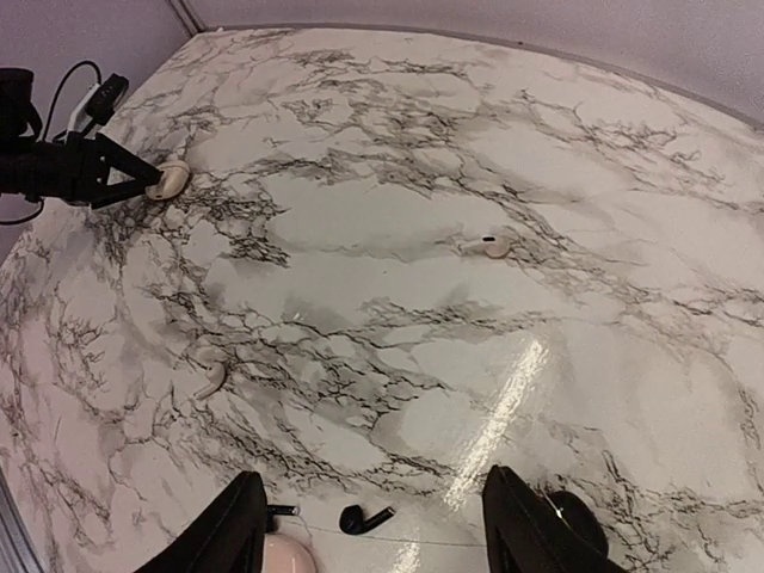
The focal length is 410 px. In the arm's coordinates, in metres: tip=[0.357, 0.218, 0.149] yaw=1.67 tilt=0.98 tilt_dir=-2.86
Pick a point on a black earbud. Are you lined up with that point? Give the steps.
Black earbud: pixel (353, 524)
Where the gripper would land if it went straight down: (439, 488)
Error right in the image: about -0.048 m
Error up in the image: about -0.019 m
Image right, in the arm's axes = (cos(yaw), sin(yaw)) = (cos(1.67), sin(1.67)) = (-0.099, 0.995)
Image up, in the arm's axes = (-sin(yaw), cos(yaw)) = (-0.995, -0.099)
Move = error right * image right + error up * image up = -0.048 * (-0.099, 0.995) + (-0.019) * (-0.995, -0.099) = (0.024, -0.046) m
Target = tip + move = (0.357, 0.218) + (0.024, -0.046) = (0.381, 0.172) m
Length of the move = sqrt(0.024^2 + (-0.046)^2) = 0.052 m
Lined up (within 0.02 m)? 0.052 >= 0.02, so no
